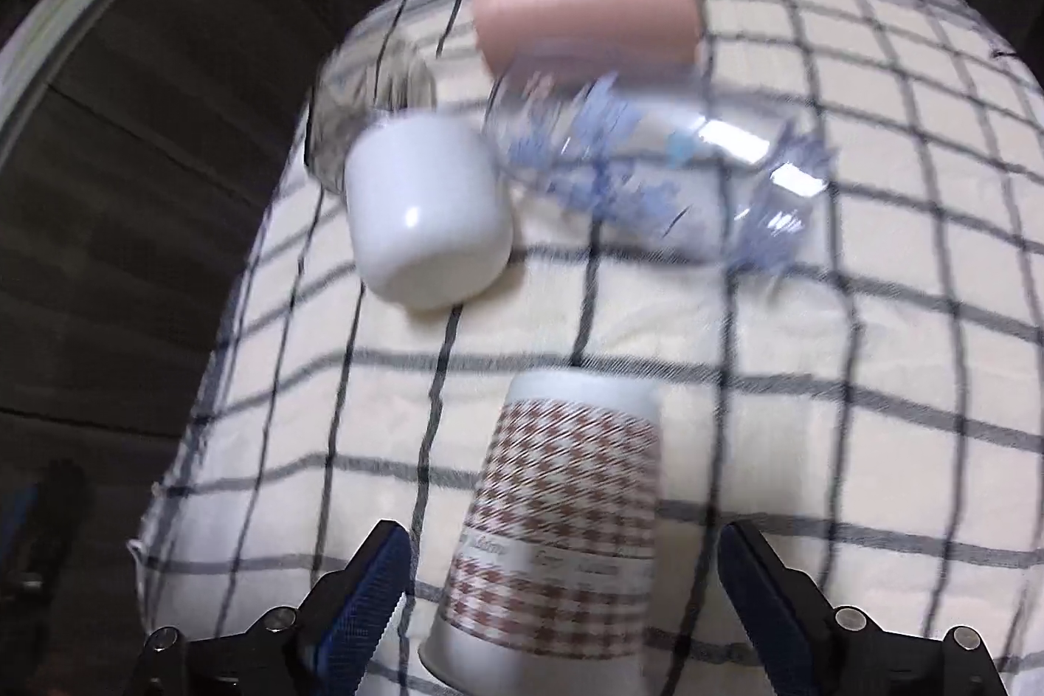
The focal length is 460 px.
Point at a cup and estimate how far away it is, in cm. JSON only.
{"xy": [542, 612], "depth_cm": 10.5}
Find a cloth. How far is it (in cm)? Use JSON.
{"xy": [919, 415], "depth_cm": 14.2}
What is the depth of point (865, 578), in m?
0.139
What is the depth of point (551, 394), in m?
0.128
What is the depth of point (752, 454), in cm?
15.8
